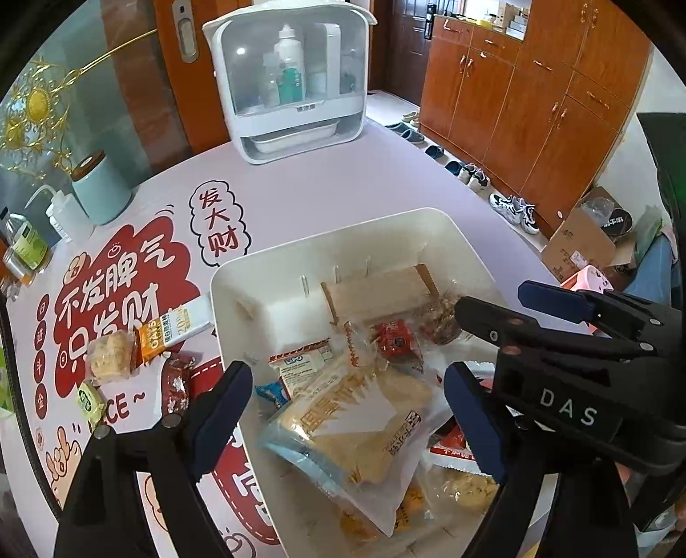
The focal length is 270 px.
Compute the depth of pixel column 257, row 65 in camera coordinates. Measure in centimetres.
32 centimeters
What distance separates pixel column 422, row 69 from the camera, in centimetres?
202 centimeters
What's the front-to-back distance from pixel column 286, row 287 to pixel column 558, row 206, relative to the camera, in centimetres?
92 centimeters
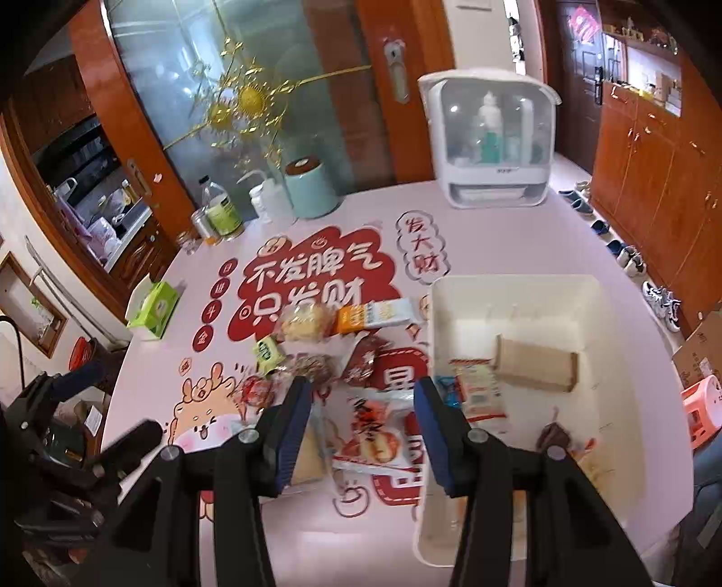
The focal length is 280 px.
Compute the depth of pixel column 576, row 292 in camera coordinates. Measure in centimetres.
30 centimeters
What distance separates pixel column 409, row 130 from the camera, in centimetres?
56 centimeters
What's the front-to-back distance from pixel column 443, row 525 to pixel column 139, row 191, relative to the camera, in centimetres?
41 centimeters
